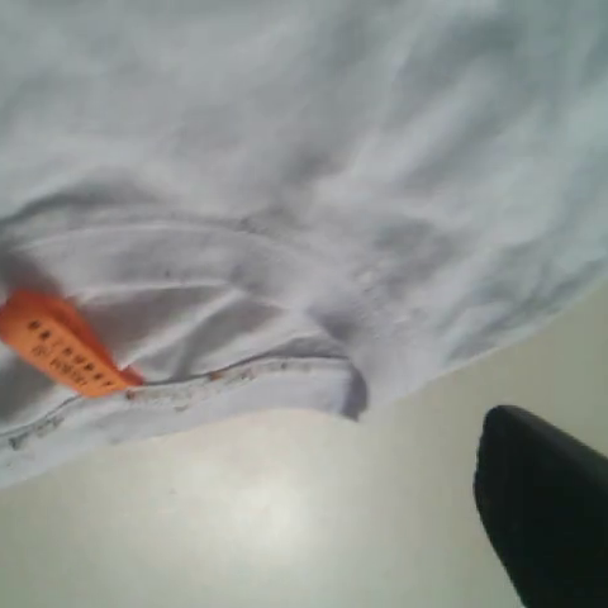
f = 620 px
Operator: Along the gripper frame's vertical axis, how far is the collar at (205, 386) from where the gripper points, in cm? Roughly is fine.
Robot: Down 3 centimetres
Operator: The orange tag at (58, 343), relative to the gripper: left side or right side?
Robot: Left
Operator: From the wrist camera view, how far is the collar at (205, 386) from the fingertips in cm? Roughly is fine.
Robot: 8 centimetres
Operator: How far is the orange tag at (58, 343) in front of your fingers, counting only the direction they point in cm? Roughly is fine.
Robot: 5 centimetres
